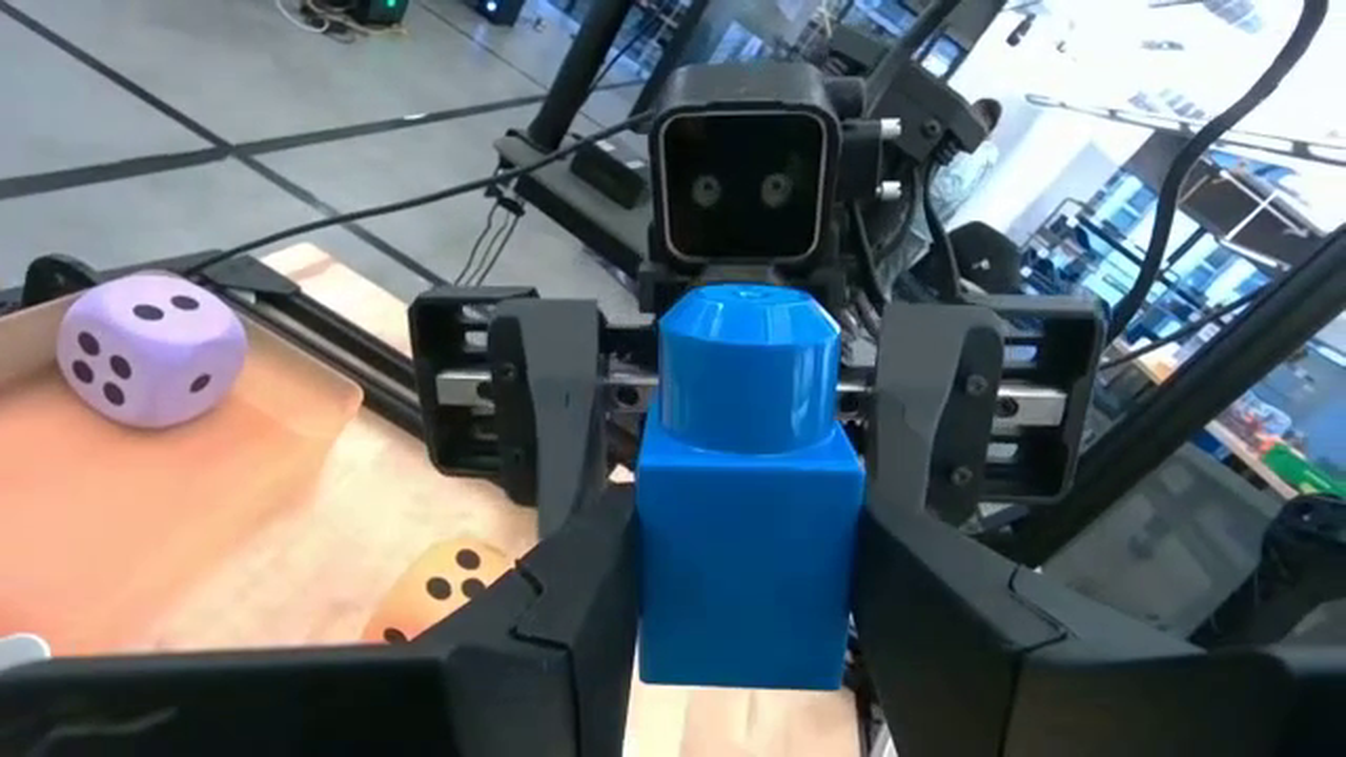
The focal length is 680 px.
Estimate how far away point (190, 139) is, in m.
2.26
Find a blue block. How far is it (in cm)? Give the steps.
Pixel: (749, 474)
Edges: (750, 287), (750, 686)
Size in the image = 686 - 287 = 399 px
Real size: about 5.9 cm
Depth = focal length * real size / size in the image = 680 * 5.9 / 399 = 10.1 cm
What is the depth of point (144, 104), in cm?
227.1
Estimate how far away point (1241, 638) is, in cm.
64.3
